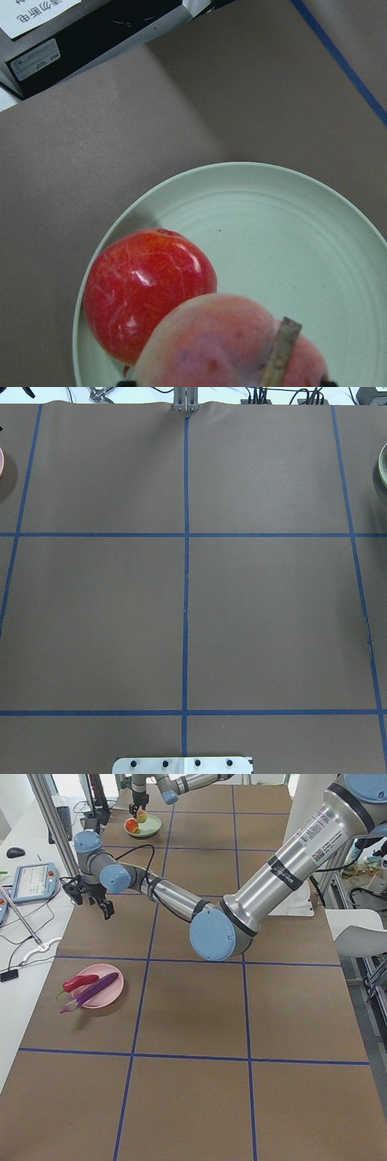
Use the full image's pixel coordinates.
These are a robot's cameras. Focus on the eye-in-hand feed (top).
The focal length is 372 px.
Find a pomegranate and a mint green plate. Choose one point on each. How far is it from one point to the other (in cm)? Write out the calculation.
Pomegranate: pixel (146, 290), depth ≈ 19.6 cm
Mint green plate: pixel (314, 251), depth ≈ 28.1 cm
Gap across the image ≈ 11.7 cm
Depth gap = 28.1 - 19.6 = 8.5 cm
Distance = √(gap across the image² + depth gap²) = √(11.7² + 8.5²) = 14.5 cm
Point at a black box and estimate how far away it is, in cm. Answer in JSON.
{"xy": [81, 40], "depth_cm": 38.8}
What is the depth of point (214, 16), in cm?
34.8
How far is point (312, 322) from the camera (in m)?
0.269
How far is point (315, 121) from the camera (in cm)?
32.7
